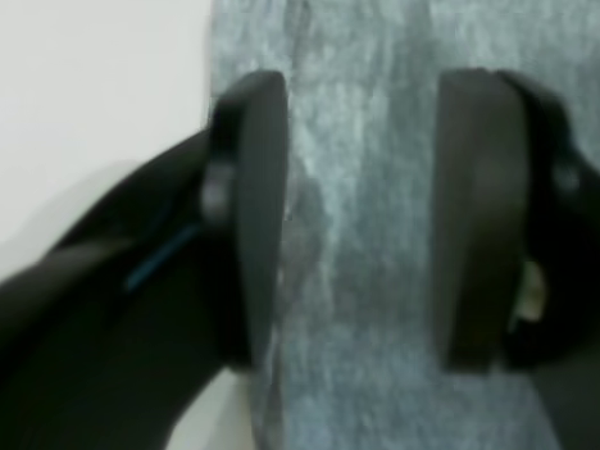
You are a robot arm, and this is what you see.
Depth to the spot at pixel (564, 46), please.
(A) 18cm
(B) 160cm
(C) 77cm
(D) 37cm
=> (A) 18cm
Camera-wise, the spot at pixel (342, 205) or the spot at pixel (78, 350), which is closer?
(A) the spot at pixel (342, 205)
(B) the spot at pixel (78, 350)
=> (B) the spot at pixel (78, 350)
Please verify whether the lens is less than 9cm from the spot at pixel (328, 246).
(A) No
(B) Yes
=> (A) No
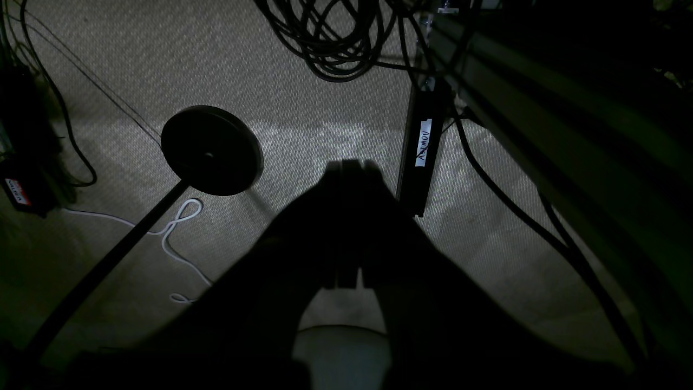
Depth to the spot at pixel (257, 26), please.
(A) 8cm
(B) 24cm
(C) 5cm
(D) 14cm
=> (B) 24cm
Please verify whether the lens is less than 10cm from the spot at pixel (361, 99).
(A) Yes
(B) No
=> (B) No
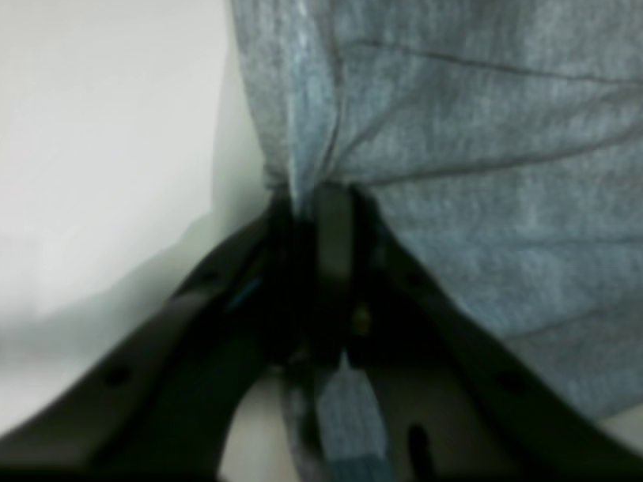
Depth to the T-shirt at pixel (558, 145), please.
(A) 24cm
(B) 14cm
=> (B) 14cm
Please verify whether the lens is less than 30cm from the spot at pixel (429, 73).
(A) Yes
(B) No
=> (A) Yes
